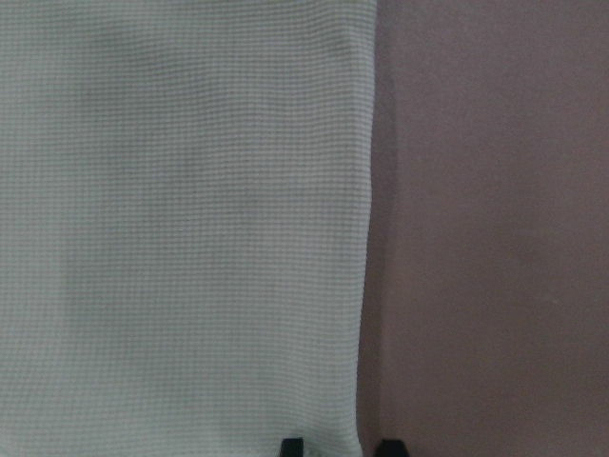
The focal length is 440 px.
depth at the point at (9,314) (centimetres) = 15
the point at (500,406) to the point at (256,35) straight line (centimetres) = 15
point-to-point distance the point at (9,314)–the point at (379,247) (centimetres) = 13
camera-to-point at (206,378) distance (centimetres) = 15
the point at (256,35) distance from viewpoint (centimetres) = 15
the point at (379,247) depth from viewpoint (centimetres) = 15
Euclidean the point at (206,378)–the point at (359,250) (centimetres) = 7
the point at (500,406) depth (from camera) (centimetres) = 15
